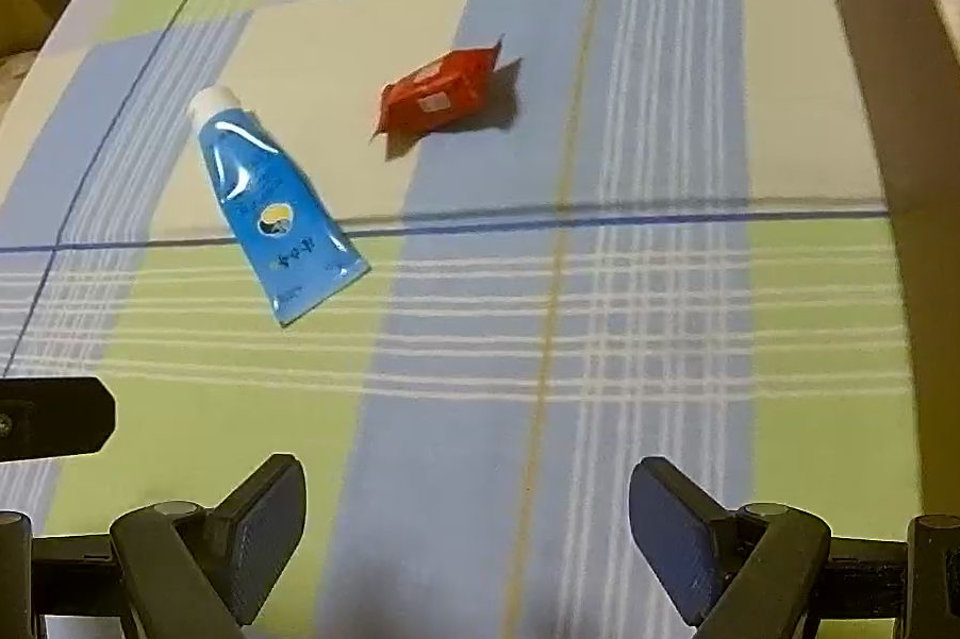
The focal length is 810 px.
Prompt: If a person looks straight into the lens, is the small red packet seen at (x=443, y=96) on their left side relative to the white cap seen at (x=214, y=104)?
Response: yes

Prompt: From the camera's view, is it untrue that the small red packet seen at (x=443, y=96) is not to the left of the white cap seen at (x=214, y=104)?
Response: no

